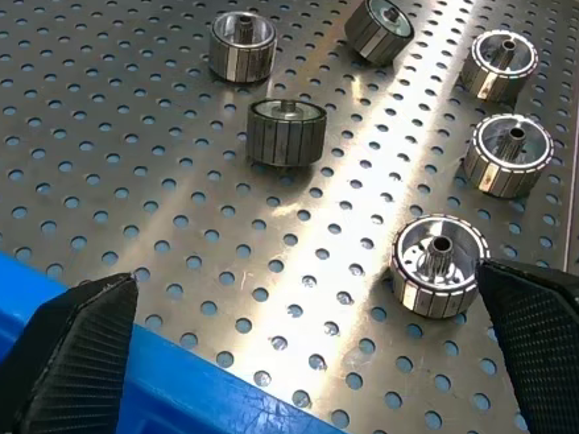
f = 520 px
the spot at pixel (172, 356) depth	4 inches.
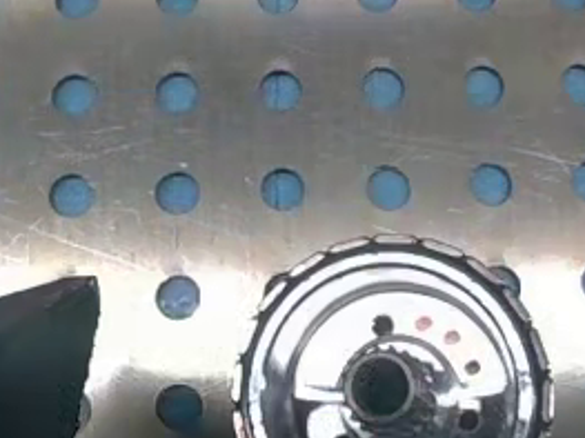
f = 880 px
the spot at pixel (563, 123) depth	7 inches.
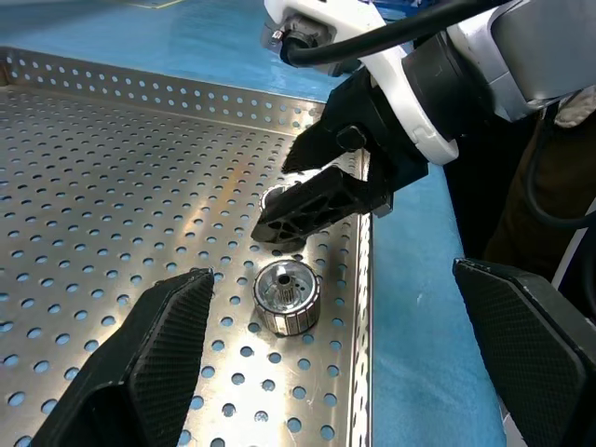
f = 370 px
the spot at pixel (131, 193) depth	11 inches.
